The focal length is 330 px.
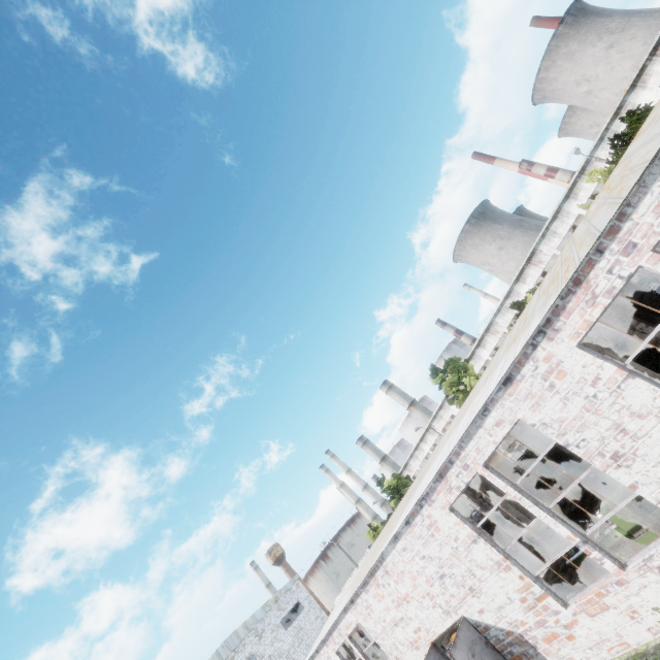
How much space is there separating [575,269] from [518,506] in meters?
9.15

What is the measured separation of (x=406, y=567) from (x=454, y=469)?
4.68 meters

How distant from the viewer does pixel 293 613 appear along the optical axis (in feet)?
138

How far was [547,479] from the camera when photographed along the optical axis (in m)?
17.3

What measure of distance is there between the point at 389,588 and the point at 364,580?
118 centimetres

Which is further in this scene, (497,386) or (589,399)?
(497,386)

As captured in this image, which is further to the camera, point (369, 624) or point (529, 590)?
point (369, 624)

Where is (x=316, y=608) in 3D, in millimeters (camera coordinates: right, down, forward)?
(-1587, 31805, 37625)

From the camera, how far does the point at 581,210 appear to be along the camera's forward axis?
3183 centimetres

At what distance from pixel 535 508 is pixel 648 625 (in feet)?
9.05

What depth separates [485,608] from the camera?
933 centimetres

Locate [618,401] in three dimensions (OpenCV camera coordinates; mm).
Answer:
(5435, 1351, 6223)

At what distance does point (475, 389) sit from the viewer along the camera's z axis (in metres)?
12.5

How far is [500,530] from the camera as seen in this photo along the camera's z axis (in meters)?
20.5

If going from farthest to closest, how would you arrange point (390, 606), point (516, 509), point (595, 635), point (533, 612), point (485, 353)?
point (485, 353), point (390, 606), point (516, 509), point (533, 612), point (595, 635)

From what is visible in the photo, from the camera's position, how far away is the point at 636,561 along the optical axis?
6.74 metres

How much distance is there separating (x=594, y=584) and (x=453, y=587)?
153 inches

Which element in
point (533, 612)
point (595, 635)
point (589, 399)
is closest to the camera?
point (589, 399)

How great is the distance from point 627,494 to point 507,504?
14.5 feet

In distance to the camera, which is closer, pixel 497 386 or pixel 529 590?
pixel 497 386

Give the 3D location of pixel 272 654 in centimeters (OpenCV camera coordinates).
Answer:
(-582, 3295, 3353)

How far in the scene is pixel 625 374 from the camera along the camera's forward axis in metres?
6.05

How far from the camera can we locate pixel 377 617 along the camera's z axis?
1259 centimetres
